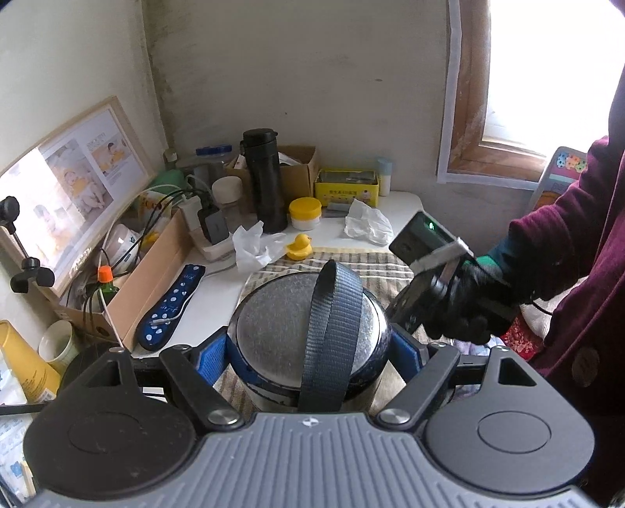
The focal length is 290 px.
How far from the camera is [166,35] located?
0.497m

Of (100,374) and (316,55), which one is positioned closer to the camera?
(100,374)

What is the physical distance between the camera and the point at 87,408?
0.167 feet

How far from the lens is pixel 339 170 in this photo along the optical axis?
696 mm

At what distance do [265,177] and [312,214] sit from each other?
0.124 meters

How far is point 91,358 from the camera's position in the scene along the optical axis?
1.136 ft

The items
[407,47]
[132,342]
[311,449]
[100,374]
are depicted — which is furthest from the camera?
[407,47]

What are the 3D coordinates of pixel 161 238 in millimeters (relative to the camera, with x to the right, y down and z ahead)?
(-260, -39, 470)

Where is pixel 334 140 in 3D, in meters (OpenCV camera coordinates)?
(0.061, -0.283, 0.652)

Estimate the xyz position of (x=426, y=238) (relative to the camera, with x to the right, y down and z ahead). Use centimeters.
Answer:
(11.6, -2.2, 27.3)

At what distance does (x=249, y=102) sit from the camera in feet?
2.009

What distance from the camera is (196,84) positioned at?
587mm

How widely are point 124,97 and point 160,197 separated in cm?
28.4

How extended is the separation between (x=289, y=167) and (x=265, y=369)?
1.728 feet

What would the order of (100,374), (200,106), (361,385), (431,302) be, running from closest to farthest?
(100,374) < (361,385) < (431,302) < (200,106)

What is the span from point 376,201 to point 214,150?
1.286ft

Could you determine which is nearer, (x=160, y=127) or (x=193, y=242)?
(x=193, y=242)

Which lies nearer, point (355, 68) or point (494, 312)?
point (494, 312)

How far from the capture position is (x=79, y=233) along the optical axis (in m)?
0.402

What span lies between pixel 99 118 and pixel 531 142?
102.8cm

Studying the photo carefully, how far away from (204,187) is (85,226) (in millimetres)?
307

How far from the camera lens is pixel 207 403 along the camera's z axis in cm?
6.5

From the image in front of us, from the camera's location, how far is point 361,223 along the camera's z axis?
1.944ft
